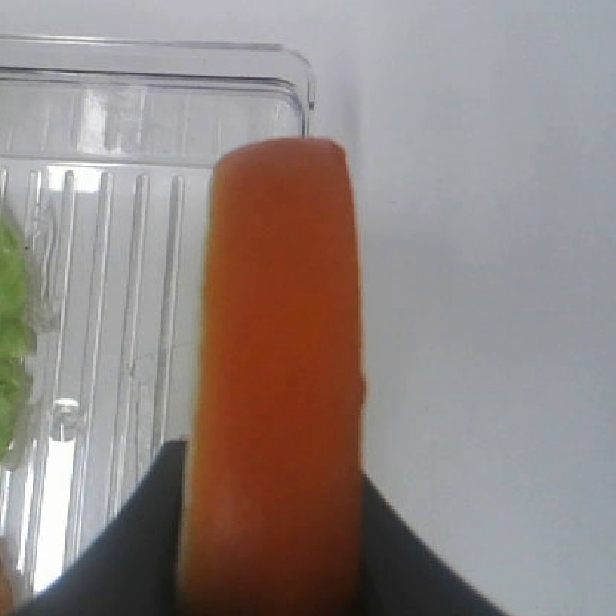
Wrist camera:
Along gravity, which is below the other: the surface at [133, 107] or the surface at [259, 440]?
surface at [133, 107]
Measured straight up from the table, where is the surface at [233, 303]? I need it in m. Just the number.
0.136
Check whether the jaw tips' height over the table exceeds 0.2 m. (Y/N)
N
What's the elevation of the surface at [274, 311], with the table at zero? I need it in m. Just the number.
0.136
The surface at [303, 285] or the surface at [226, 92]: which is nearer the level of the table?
surface at [226, 92]
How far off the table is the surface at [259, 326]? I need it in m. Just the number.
0.137
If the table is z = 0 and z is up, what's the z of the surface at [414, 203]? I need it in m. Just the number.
0.000
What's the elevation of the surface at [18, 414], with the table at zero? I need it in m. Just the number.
0.000
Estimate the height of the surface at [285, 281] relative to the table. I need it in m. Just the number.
0.134
